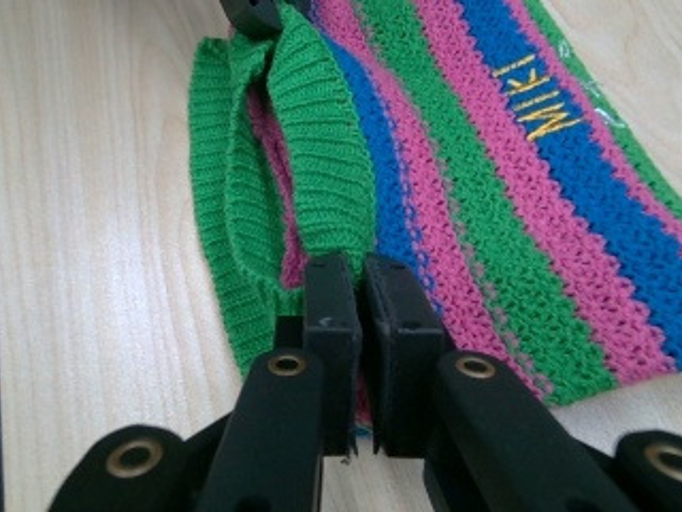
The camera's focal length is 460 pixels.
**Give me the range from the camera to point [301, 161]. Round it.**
About 12 cm.

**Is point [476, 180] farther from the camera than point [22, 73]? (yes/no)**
No.

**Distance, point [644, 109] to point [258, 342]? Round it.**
About 16 cm.

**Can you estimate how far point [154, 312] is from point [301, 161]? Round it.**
About 7 cm.

